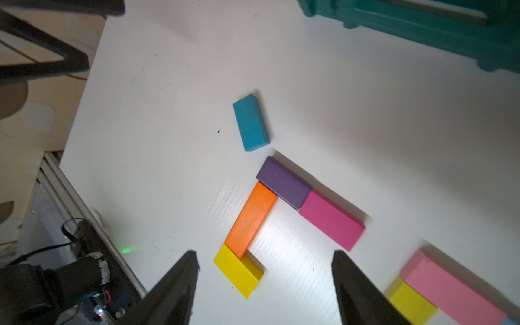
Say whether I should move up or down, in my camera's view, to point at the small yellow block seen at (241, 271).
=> down
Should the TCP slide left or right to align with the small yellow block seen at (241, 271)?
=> left
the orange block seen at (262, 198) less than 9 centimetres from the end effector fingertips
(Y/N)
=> N
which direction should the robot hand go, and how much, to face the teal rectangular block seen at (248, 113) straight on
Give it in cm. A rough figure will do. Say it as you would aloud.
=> two centimetres left, four centimetres up
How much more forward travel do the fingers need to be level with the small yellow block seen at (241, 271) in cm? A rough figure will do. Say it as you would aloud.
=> eight centimetres
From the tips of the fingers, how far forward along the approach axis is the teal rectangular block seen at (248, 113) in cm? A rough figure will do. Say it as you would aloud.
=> sixteen centimetres
